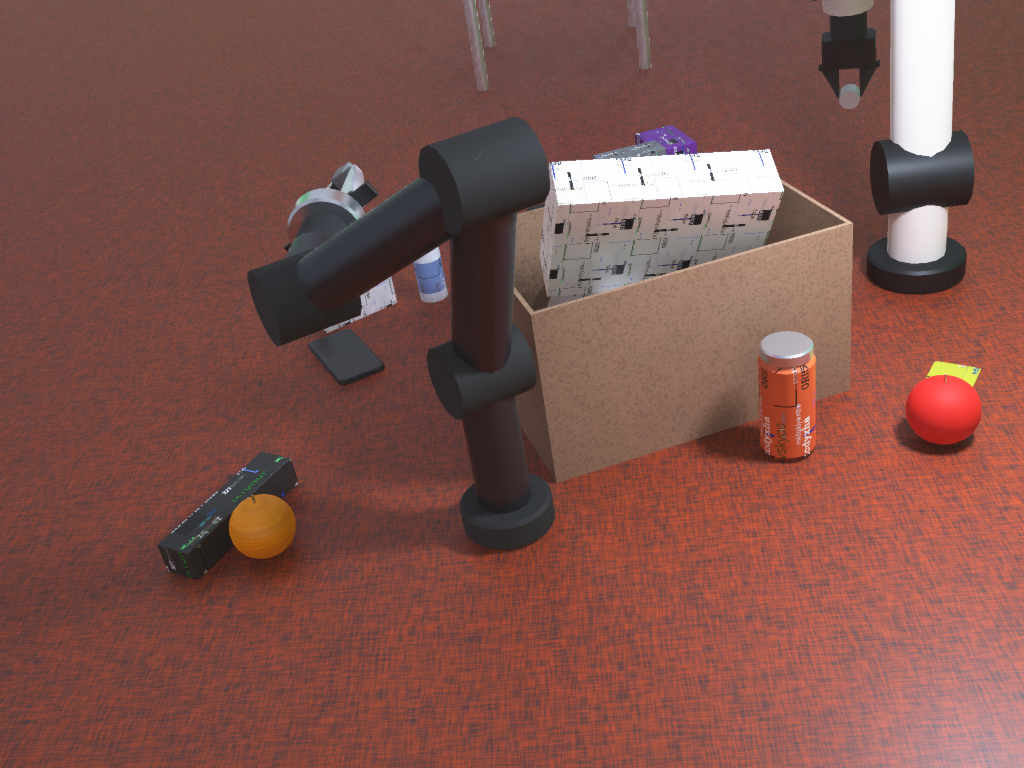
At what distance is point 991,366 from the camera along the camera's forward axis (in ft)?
4.375

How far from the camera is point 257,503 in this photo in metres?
1.197

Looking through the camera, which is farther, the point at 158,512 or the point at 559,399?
the point at 158,512

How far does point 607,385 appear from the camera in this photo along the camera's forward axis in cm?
121.9

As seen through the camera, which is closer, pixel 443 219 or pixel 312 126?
pixel 443 219

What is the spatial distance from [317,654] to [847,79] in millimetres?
1741

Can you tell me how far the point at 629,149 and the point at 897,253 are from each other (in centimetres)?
40.6

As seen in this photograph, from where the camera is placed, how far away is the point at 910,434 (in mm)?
1243

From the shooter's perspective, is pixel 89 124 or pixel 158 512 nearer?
pixel 158 512

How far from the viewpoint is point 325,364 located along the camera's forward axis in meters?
1.559

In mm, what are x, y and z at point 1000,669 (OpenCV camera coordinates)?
(419, 245, 948)

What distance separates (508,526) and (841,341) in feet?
1.507

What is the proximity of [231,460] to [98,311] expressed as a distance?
0.597 m

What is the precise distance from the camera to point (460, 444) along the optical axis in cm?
135.5

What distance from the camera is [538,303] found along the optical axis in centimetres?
144.0

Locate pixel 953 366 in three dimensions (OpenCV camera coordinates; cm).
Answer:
(53.7, -2.1, 134.3)

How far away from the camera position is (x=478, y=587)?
3.711 feet
